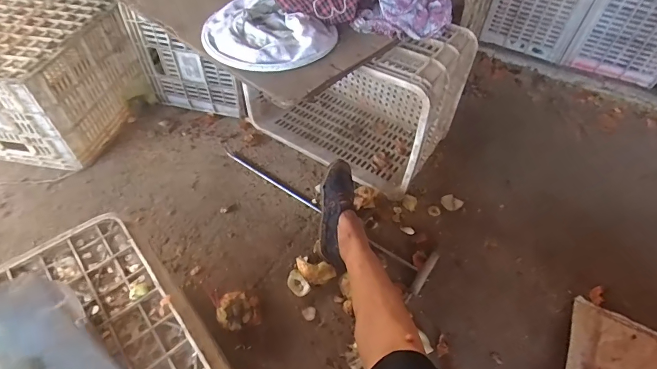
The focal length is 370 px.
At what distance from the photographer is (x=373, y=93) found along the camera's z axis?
3.587 ft

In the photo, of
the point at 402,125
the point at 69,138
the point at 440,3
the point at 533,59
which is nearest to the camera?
the point at 440,3

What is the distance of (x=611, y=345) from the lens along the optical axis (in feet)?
2.312

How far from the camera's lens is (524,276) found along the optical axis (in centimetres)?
80.0

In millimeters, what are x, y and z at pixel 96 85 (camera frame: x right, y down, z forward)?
(-588, -250, 942)

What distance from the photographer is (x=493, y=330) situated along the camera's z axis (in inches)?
28.41

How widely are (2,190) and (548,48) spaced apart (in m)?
1.611

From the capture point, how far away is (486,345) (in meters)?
0.706

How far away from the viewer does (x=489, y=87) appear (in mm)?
1312

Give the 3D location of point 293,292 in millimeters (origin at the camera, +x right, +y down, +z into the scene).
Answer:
(-73, 226, 776)

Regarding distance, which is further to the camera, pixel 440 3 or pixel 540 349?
pixel 440 3

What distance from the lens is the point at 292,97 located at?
0.636 metres

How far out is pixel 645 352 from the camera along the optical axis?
0.694 meters

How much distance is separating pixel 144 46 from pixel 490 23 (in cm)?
107.2

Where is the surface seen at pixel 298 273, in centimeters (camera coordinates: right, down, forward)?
(-6.5, 19.1, 79.3)

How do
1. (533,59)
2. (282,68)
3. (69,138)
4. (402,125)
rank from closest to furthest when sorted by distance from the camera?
(282,68)
(69,138)
(402,125)
(533,59)

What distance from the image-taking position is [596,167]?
3.908ft

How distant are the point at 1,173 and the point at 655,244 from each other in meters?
1.775

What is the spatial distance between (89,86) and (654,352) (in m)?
1.344

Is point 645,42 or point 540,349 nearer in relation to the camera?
point 540,349

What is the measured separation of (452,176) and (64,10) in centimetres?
107.9

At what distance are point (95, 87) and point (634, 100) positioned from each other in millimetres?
1575

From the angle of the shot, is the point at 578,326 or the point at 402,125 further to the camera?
the point at 402,125
